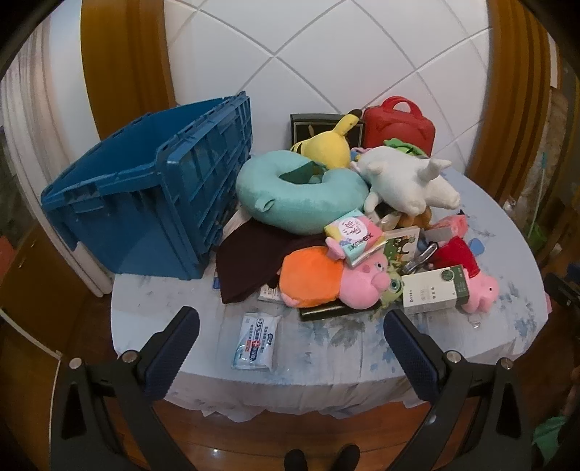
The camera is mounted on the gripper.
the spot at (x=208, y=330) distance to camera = 37.6 centimetres
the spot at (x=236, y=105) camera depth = 48.2 centimetres
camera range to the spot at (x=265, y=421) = 85.6 centimetres
